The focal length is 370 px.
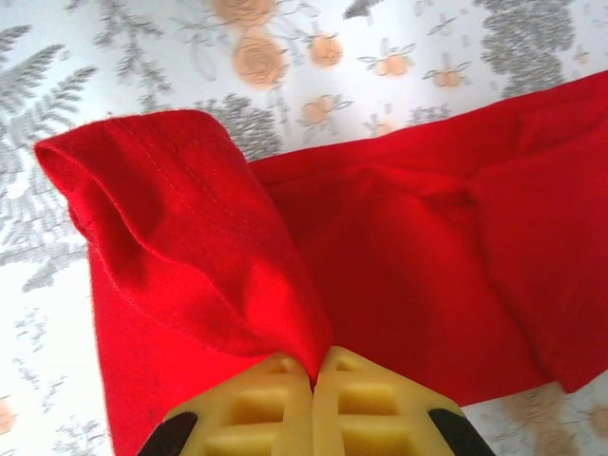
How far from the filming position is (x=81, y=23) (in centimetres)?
19.4

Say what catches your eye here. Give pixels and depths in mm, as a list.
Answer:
- red t-shirt (408, 257): 205 mm

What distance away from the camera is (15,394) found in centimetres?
17.7

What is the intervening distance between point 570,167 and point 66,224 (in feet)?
0.918

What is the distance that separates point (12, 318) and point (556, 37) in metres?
0.360

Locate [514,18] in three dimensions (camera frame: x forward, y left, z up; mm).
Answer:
(240, -136, 137)

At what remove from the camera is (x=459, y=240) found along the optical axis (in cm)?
20.9

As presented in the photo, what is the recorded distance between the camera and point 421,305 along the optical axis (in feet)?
0.667

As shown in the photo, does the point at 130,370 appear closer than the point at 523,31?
Yes

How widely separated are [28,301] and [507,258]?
25.3 cm

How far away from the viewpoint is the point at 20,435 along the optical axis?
17.6cm

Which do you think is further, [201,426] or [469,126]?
[469,126]

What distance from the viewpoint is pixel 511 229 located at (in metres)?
0.209

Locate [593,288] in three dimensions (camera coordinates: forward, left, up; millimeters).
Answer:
(215, -168, -36)

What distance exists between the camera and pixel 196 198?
0.092 m

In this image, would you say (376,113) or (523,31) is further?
(523,31)

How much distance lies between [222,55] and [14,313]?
17.0 centimetres

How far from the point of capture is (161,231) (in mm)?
90
